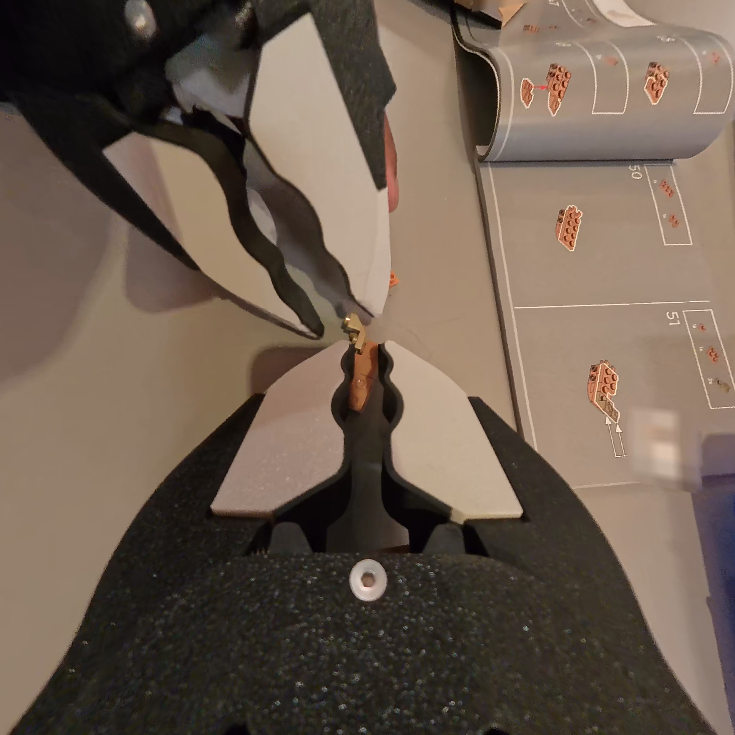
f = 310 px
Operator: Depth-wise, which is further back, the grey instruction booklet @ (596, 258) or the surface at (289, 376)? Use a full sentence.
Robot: Out of the grey instruction booklet @ (596, 258) and the surface at (289, 376), the one further from the camera is the grey instruction booklet @ (596, 258).
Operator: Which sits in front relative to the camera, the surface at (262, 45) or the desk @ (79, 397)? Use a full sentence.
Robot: Of the surface at (262, 45) and the desk @ (79, 397), the one in front from the camera's view is the surface at (262, 45).
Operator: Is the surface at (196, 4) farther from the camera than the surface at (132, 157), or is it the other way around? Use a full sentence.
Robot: Between the surface at (196, 4) and the surface at (132, 157), the one lying at greater depth is the surface at (132, 157).
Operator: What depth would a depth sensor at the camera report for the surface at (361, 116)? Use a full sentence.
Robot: The depth of the surface at (361, 116) is 8.3 centimeters.
